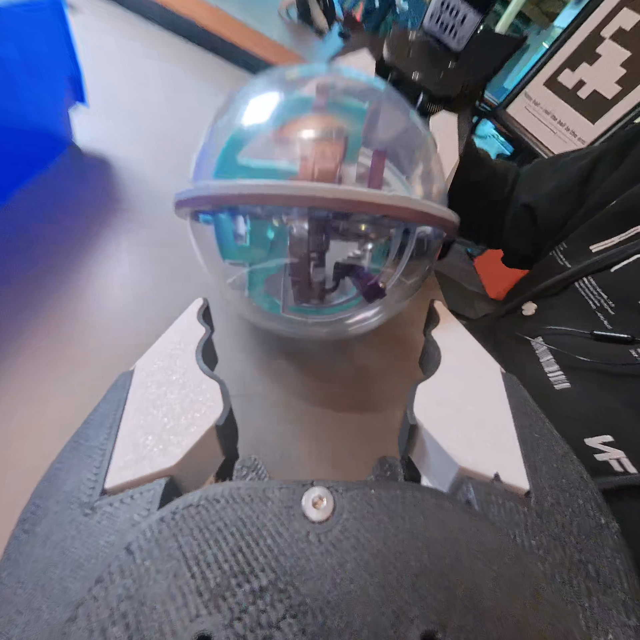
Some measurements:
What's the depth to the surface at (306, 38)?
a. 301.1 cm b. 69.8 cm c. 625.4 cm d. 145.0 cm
b.
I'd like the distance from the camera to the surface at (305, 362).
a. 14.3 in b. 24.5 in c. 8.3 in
c.
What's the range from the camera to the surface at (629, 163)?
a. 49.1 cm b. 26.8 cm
b.
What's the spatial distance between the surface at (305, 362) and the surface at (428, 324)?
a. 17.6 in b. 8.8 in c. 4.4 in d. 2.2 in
c.
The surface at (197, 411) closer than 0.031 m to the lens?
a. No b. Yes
a.
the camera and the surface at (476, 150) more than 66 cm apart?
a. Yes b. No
b.
